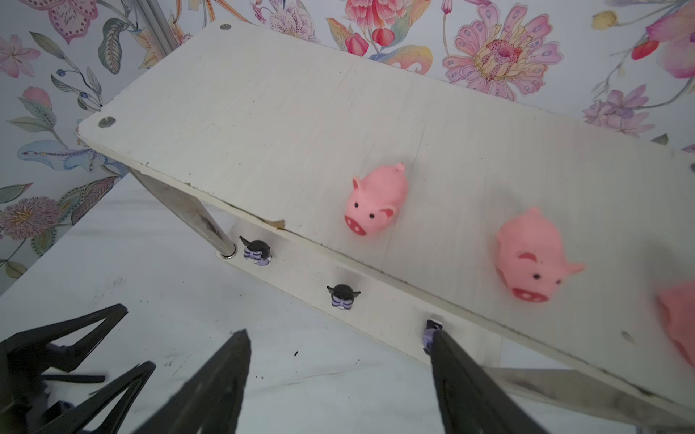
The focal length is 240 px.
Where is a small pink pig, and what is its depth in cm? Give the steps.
Position in the image: (377, 198)
Endpoints: (369, 233), (384, 165)
Size in pixels = √((384 - 369)² + (233 - 165)²) = 70 px
True size ≈ 4.3 cm
Depth = focal length × true size / size in pixels = 240 × 4.3 / 70 = 14.7 cm
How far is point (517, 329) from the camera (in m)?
0.136
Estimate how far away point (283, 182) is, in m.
0.179
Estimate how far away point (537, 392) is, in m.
0.265
